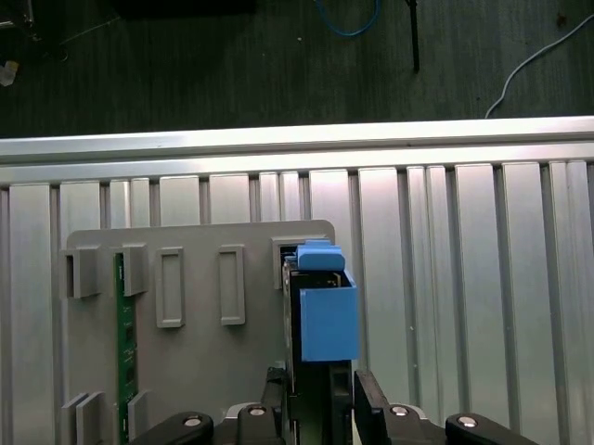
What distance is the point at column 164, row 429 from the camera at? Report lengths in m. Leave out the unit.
0.10
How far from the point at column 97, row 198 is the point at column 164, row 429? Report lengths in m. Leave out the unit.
0.24
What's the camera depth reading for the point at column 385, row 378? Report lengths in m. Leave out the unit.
0.29
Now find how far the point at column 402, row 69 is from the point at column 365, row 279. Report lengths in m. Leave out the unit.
1.05
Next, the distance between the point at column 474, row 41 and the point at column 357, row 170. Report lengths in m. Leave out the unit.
1.15
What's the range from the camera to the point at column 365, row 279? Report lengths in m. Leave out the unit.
0.29
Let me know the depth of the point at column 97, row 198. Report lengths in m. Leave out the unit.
0.28
